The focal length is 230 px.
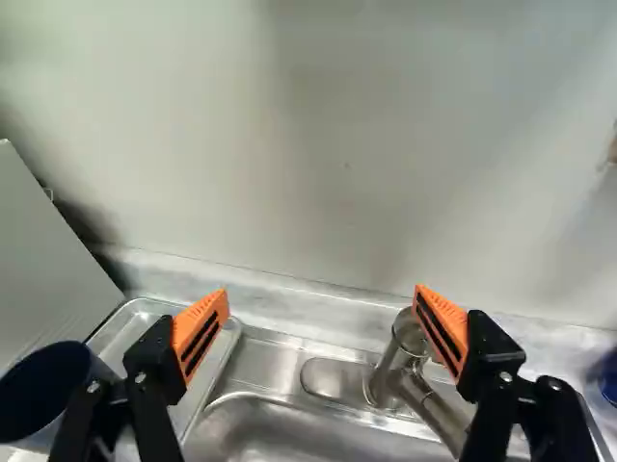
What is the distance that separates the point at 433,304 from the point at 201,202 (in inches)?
12.55

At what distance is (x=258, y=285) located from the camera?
0.39m

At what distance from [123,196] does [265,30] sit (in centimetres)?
32.5

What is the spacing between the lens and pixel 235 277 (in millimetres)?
397

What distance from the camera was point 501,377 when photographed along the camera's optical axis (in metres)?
0.10

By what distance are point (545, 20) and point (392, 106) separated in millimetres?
118

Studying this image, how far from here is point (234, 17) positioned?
196 mm

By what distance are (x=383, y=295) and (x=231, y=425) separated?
291mm

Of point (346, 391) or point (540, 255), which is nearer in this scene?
point (540, 255)

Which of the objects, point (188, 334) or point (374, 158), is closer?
point (188, 334)

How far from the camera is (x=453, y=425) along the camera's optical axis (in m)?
0.18

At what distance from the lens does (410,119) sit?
0.22m

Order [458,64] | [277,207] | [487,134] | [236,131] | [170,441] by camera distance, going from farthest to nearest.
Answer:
[277,207], [236,131], [487,134], [458,64], [170,441]

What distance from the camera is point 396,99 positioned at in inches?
8.24

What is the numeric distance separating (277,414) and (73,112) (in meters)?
0.49

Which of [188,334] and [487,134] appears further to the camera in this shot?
[487,134]

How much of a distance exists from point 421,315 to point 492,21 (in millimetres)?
224

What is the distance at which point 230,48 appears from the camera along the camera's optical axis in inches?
8.29

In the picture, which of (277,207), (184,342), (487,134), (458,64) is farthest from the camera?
(277,207)

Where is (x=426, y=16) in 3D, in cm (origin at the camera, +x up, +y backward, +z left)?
(17.0, -17.1, -8.4)

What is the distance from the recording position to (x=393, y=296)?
0.37 meters

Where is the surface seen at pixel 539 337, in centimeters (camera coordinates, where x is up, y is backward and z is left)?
(-14.5, -32.9, -32.7)

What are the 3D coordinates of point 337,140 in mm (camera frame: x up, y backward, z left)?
(104, -242, -22)
